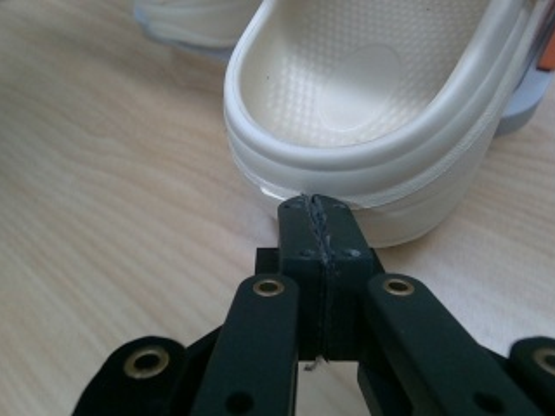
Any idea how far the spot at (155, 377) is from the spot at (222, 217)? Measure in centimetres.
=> About 11.7 cm.
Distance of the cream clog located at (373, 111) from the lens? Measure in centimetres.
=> About 14.3 cm.
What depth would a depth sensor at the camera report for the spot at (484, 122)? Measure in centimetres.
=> About 9.5 cm.
